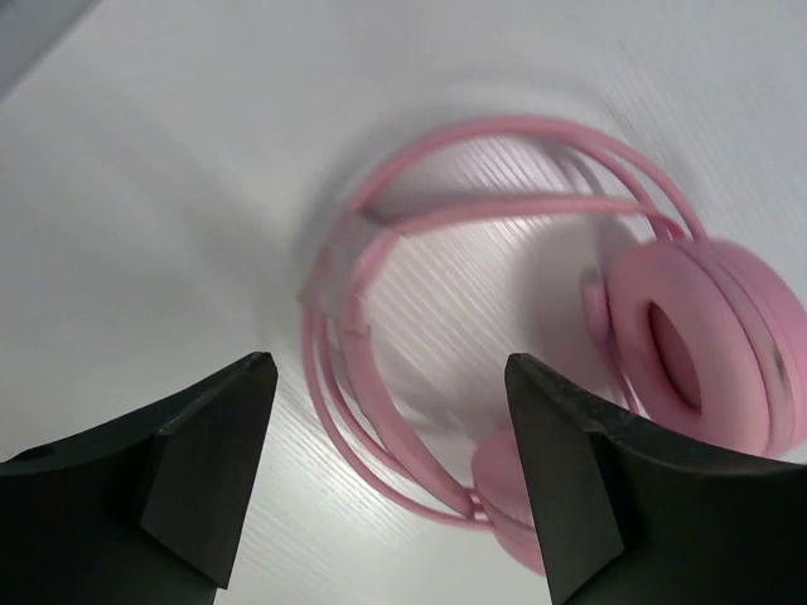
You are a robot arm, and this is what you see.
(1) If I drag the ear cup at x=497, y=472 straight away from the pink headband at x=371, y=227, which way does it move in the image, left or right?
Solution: Right.
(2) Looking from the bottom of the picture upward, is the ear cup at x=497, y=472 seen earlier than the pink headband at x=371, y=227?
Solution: Yes.
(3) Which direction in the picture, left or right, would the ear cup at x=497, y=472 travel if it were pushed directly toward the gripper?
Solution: Left.
